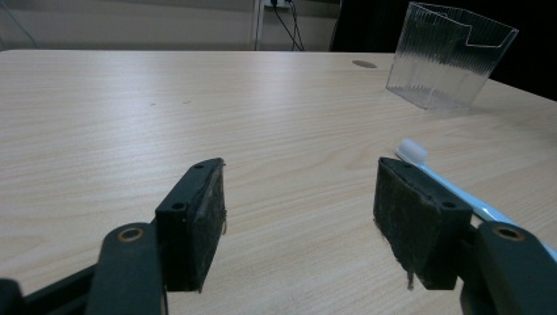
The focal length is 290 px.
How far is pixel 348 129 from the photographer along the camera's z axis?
0.30m

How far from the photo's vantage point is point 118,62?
361 mm

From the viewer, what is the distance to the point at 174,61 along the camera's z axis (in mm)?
396

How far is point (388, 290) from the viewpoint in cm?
14.6

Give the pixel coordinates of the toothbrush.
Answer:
(453, 190)

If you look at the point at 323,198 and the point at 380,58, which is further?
the point at 380,58

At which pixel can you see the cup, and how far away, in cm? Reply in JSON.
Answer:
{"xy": [447, 55], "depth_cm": 33.4}

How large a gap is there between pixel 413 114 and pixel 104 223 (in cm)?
34.8

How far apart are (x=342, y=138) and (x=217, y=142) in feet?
0.39

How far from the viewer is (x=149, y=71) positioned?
13.73 inches

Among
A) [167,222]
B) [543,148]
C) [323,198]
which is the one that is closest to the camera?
[167,222]

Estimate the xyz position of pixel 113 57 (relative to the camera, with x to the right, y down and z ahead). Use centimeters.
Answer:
(-21.8, -13.3, 37.4)

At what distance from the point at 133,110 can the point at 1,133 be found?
3.59 inches

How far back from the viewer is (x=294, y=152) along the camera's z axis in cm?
24.3

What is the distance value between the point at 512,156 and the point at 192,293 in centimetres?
34.0

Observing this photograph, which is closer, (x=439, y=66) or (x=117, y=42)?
(x=439, y=66)

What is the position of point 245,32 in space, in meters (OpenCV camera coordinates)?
(-0.190, -0.707, 1.600)

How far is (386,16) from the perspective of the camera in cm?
129.9

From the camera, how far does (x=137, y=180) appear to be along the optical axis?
0.19 m
